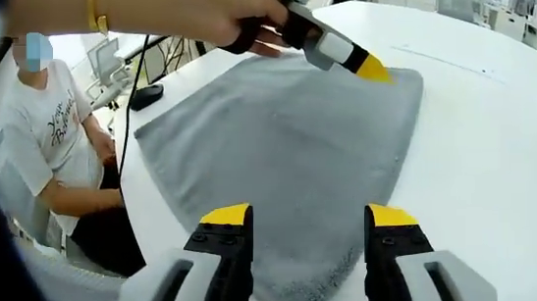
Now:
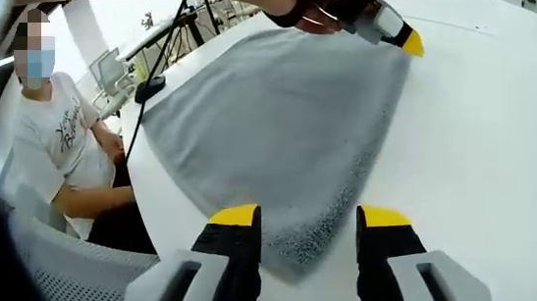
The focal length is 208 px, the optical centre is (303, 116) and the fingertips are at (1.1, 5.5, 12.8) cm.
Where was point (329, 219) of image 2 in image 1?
[336, 275]
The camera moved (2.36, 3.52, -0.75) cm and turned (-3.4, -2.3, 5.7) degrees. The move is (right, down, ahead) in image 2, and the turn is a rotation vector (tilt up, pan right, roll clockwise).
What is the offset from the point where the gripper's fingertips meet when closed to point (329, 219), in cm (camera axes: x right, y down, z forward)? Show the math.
Match in image 1: (336, 275)
Lens distortion: too large to triangulate
Depth ≈ 13.7 cm
Right of the camera ≈ 1.9 cm
Down from the camera ≈ 7.5 cm
Offset = (right, down, depth) - fingertips = (1.9, 7.5, 13.7) - (1.1, 5.5, 12.8) = (0.8, 2.0, 0.9) cm
Is that point where the fingertips would close? no
